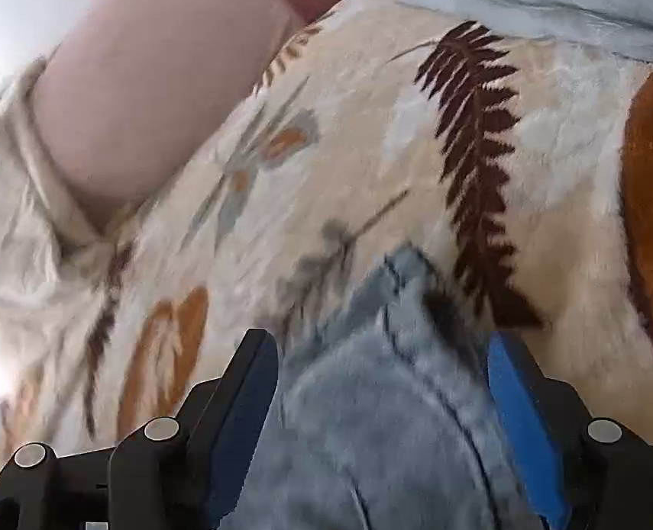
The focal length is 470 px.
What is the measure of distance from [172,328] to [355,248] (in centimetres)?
17.3

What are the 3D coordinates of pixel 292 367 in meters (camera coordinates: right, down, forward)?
(-0.018, 0.052, 0.236)

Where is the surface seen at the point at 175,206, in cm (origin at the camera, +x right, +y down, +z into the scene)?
(-15.4, -5.7, 45.7)

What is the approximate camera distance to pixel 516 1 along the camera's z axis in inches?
9.20

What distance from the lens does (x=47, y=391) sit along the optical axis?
49.1 cm

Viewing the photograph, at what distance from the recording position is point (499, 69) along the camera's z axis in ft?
0.800

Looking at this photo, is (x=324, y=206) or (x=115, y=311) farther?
(x=115, y=311)

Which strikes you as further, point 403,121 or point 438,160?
point 403,121

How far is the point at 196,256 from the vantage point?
0.370 m

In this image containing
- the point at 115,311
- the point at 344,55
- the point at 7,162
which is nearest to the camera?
the point at 344,55

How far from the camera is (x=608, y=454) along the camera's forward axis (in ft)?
0.211

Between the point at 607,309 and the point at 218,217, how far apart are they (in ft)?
0.983

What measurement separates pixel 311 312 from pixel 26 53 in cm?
74.0

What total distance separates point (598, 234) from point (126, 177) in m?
0.503

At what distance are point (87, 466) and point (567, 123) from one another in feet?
0.747

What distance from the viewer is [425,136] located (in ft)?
0.853

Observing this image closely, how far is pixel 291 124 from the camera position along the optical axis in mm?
366

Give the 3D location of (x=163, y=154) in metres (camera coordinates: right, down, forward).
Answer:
(-0.190, -0.123, 0.509)

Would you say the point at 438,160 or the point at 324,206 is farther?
the point at 324,206

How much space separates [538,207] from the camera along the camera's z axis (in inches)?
7.54

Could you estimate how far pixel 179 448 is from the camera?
0.076 m

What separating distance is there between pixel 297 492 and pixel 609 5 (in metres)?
0.280

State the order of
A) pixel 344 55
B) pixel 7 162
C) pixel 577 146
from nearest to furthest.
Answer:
pixel 577 146, pixel 344 55, pixel 7 162
